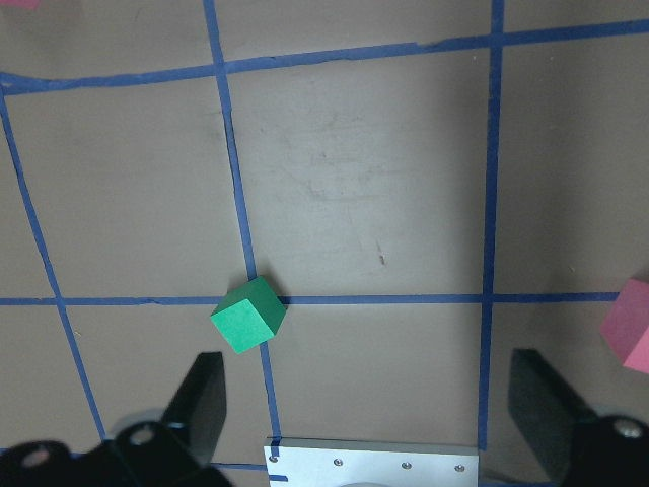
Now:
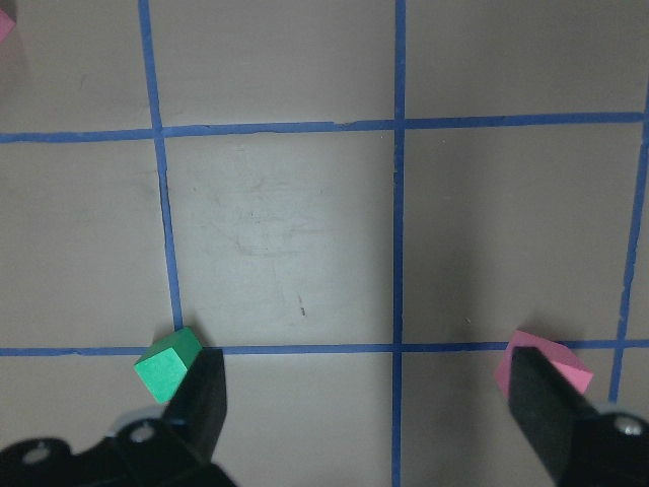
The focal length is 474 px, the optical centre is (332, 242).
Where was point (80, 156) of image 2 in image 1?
[141, 100]
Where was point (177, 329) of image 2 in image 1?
[251, 279]
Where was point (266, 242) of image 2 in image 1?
[341, 186]
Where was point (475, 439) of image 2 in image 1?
hidden
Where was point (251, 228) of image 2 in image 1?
[325, 171]
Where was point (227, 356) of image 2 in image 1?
[303, 306]
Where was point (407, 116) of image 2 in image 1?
[506, 29]
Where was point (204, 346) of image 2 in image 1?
[279, 296]
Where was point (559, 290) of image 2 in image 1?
out of view
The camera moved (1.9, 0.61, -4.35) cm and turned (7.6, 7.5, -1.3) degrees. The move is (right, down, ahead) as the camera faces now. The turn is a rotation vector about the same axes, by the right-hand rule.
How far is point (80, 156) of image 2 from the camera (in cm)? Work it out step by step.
Same point in image 1: (141, 100)
Lens distortion: small
With the camera's turn undone = (141, 100) rotated by (-7.6, -7.5, 1.3) degrees = (75, 155)
Parallax in x = 75 − 80 = -5 px, too small to triangulate
Depth ≈ 48.0 cm
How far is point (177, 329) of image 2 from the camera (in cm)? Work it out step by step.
Same point in image 1: (251, 279)
Lens distortion: small
With the camera's turn undone = (251, 279) rotated by (-7.6, -7.5, 1.3) degrees = (181, 343)
Parallax in y = 343 − 329 = 14 px
Pixels from centre = 343 − 242 = 101 px
Depth = (focal length × move down − pixels from centre × move ahead) / parallax = (474 × 0.61 − 101 × (-4.35)) / 14 = (289.14 − (-439.35)) / 14 = 728.49 / 14 = 52.0 cm
